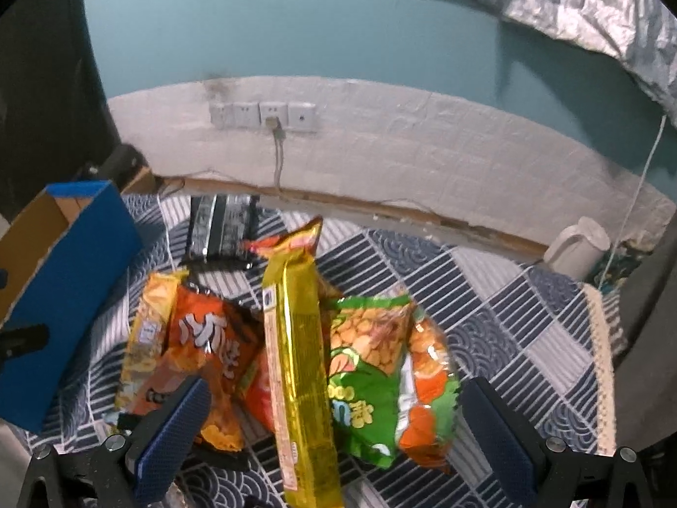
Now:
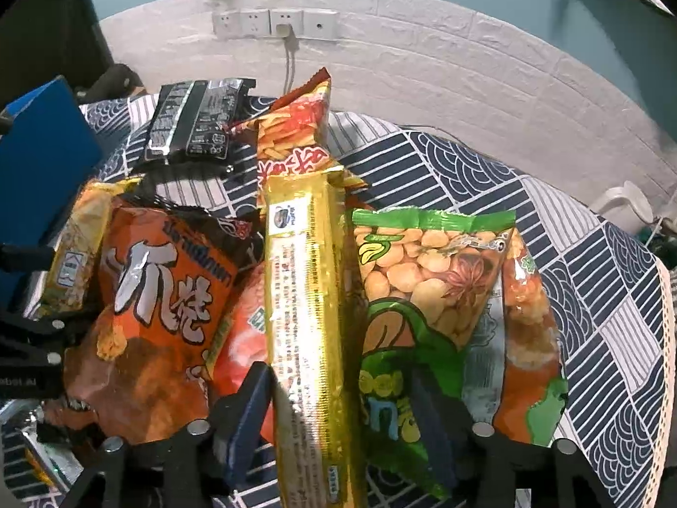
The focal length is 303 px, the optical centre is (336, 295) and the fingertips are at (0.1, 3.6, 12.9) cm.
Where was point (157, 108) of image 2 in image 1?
[191, 216]
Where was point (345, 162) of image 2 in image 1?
[324, 258]
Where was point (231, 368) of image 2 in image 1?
[259, 392]
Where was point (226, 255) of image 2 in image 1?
[250, 328]
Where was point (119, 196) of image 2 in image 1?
[179, 285]
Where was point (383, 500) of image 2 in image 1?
[363, 474]
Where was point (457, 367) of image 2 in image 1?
[391, 385]
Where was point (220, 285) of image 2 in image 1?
[246, 347]
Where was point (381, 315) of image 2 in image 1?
[337, 356]
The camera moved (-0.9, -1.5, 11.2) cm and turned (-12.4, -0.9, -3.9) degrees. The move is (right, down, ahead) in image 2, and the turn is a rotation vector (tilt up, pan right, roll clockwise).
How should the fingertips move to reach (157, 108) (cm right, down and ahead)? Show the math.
Match in image 1: (191, 216)
Lens distortion: too large to triangulate
Depth ≈ 18.1 cm
Right of the camera ≈ -14.8 cm
Down from the camera ≈ -15.4 cm
Offset = (right, down, depth) − fingertips = (-14.8, -15.4, 18.1) − (0.1, 3.6, 12.9) = (-14.9, -19.0, 5.2) cm
If I closed now, would that point be between the fingertips? no
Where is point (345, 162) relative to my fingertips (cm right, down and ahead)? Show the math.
Match in image 1: (324, 258)
Lens distortion: too large to triangulate
Depth ≈ 20.7 cm
Right of the camera ≈ 0.6 cm
Down from the camera ≈ -9.7 cm
Offset = (right, down, depth) − fingertips = (0.6, -9.7, 20.7) − (0.1, 3.6, 12.9) = (0.5, -13.3, 7.8) cm
If I closed now, would that point be between the fingertips? no
